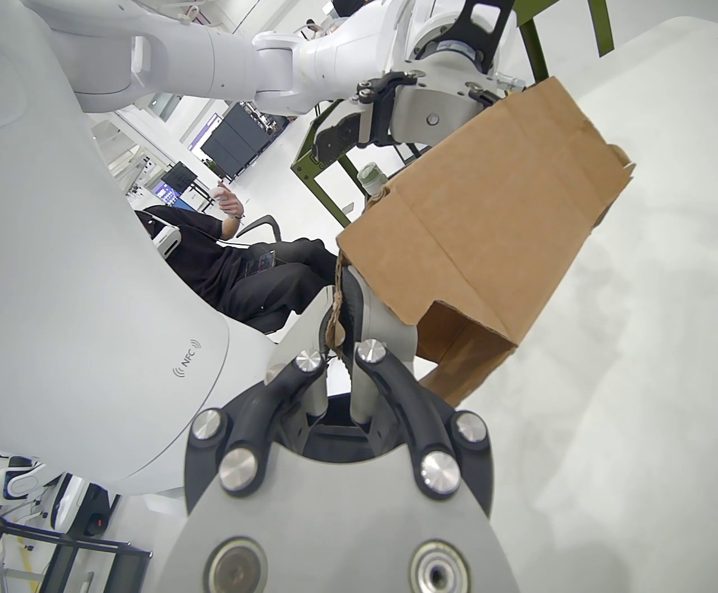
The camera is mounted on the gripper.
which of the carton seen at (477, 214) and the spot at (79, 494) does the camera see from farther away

the spot at (79, 494)

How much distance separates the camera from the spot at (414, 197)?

approx. 10.2 centimeters

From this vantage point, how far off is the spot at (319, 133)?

approx. 15.9 centimeters

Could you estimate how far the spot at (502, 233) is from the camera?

approx. 11.4 centimeters

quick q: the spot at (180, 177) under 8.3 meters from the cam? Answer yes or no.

yes

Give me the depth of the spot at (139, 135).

approx. 371.9 centimeters

